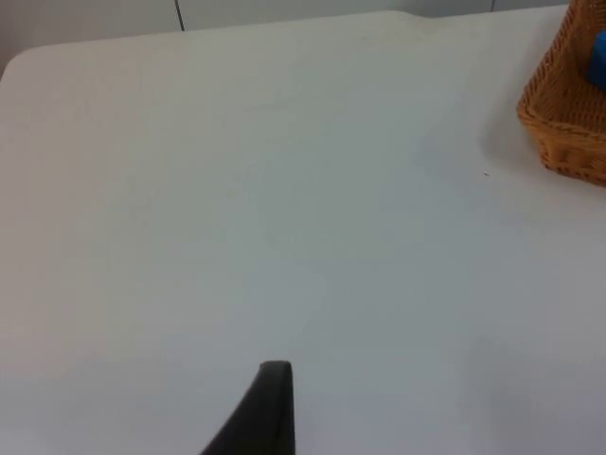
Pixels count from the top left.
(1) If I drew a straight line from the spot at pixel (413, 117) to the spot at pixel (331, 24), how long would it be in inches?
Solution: 8.3 inches
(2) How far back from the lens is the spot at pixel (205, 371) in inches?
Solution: 17.2 inches
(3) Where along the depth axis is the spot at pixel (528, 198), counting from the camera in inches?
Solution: 20.9 inches
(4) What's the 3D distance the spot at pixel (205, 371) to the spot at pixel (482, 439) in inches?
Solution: 7.9 inches
